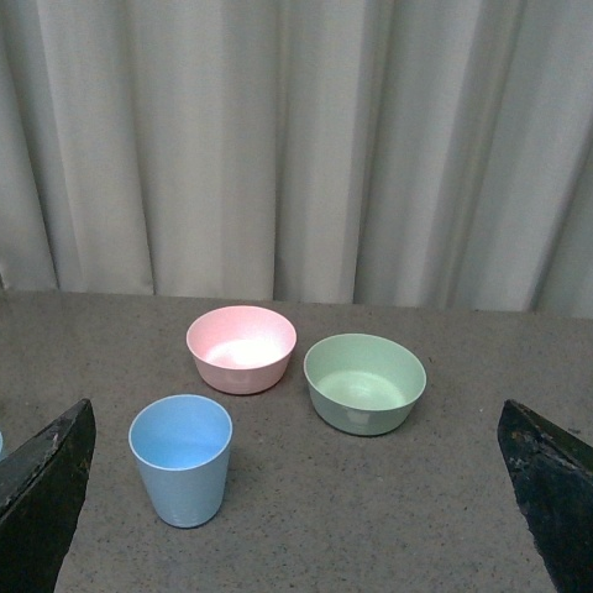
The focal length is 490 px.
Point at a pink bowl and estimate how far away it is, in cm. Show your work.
Position in the image: (240, 347)
Edge pixels: (189, 350), (293, 350)
Size in pixels = 293 - 189 = 104 px
Actual size ≈ 11.3 cm
Depth = focal length · actual size / size in pixels = 490 · 11.3 / 104 = 53.2 cm
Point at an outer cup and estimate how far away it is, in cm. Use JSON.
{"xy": [180, 456], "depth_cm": 41.7}
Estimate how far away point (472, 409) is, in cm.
49.9
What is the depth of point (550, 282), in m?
0.68
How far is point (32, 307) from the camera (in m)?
0.68
